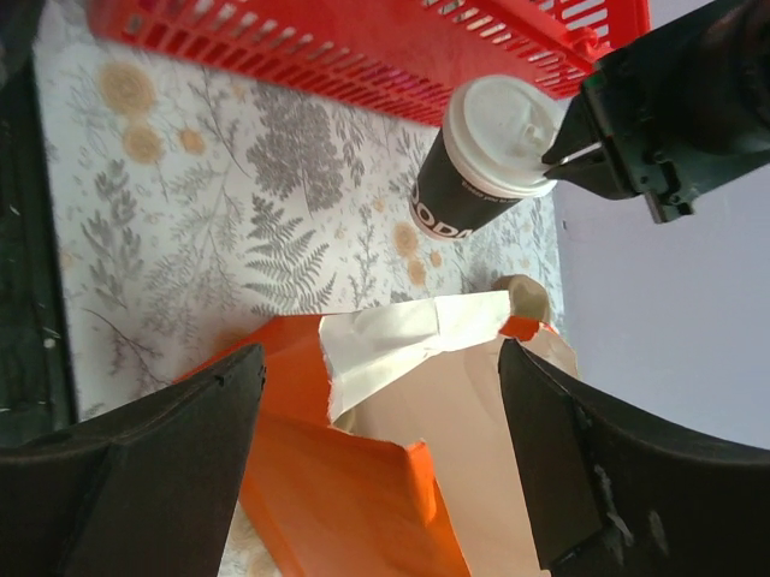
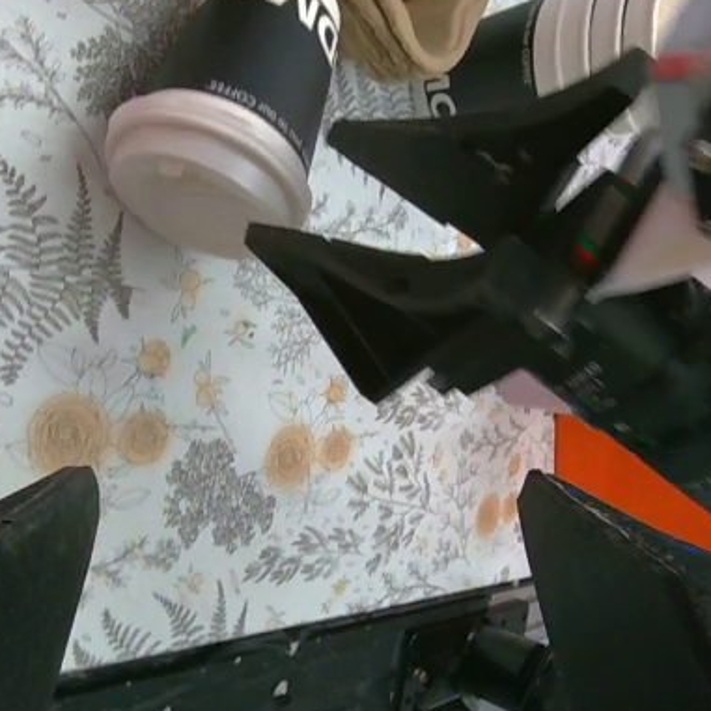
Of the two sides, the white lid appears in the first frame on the right.
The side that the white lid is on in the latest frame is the left.
